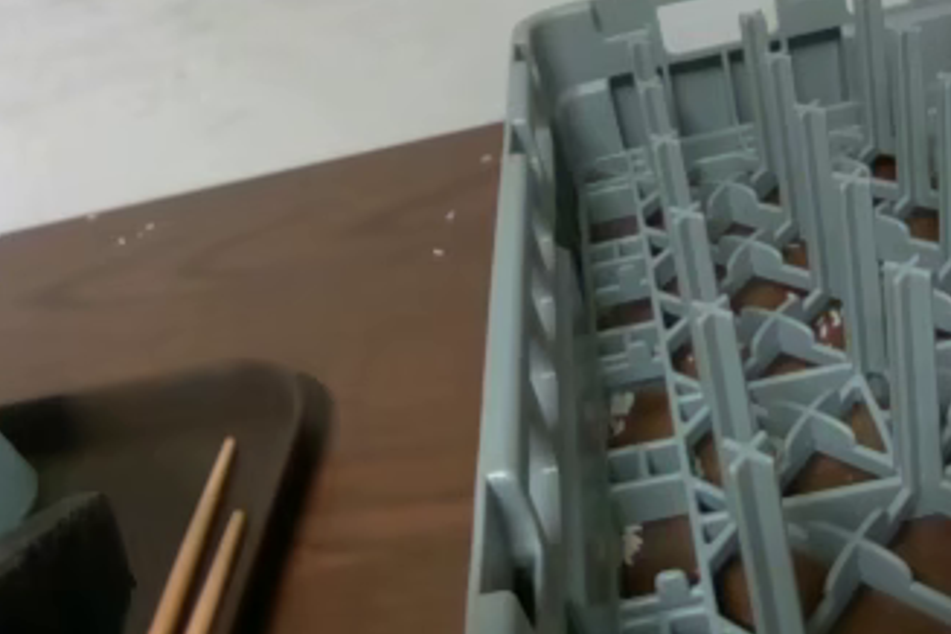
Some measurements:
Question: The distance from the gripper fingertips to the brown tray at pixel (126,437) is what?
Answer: 0.378 metres.

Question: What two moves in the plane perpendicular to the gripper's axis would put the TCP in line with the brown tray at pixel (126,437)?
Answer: 0.211 metres to the left and 0.180 metres down.

